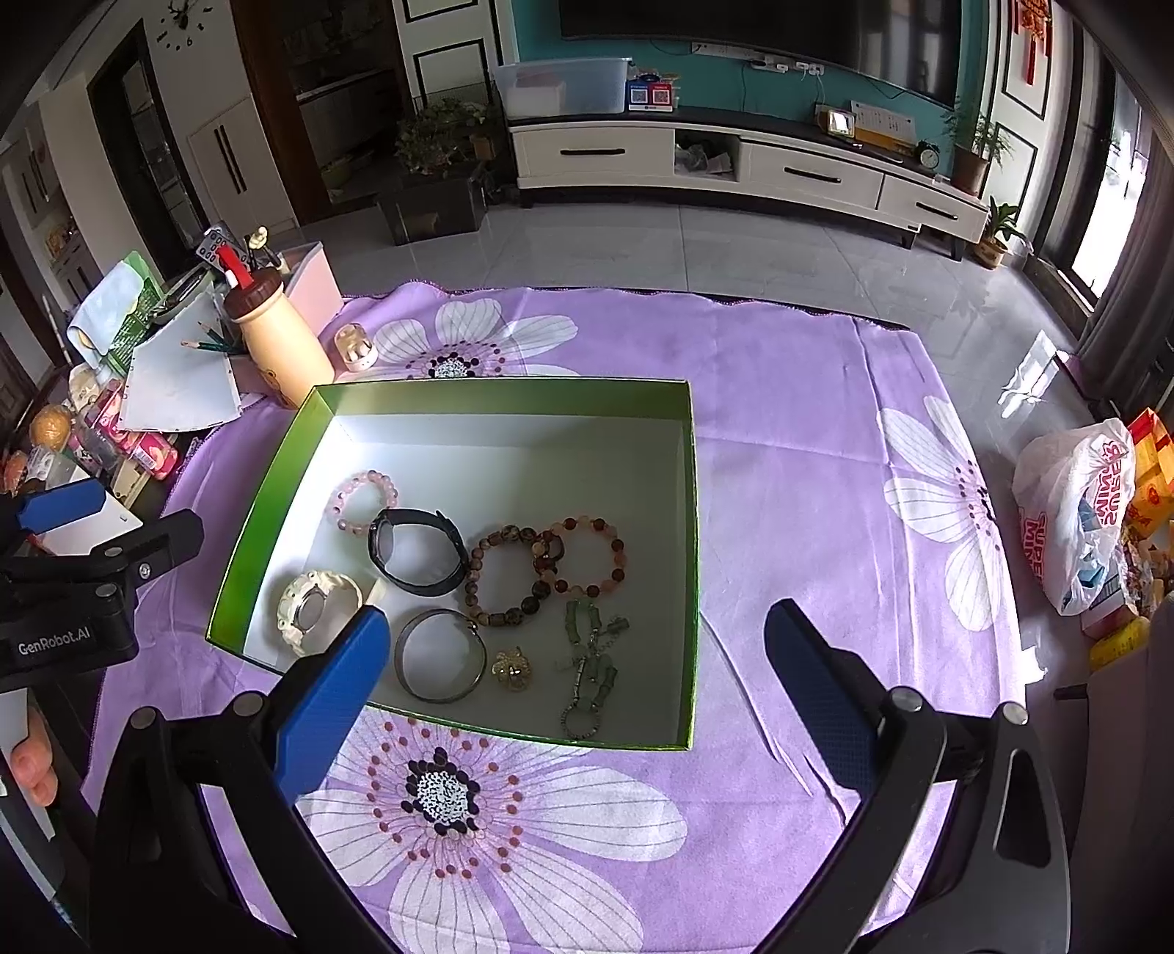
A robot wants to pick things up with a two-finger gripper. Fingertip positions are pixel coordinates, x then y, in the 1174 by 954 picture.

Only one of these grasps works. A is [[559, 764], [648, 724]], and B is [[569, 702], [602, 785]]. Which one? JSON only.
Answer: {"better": "B", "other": "slips"}

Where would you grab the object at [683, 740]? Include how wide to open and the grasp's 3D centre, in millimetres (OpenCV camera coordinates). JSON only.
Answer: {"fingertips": [[558, 708], [585, 776]], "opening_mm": 36, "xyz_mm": [-4, 122, 183]}

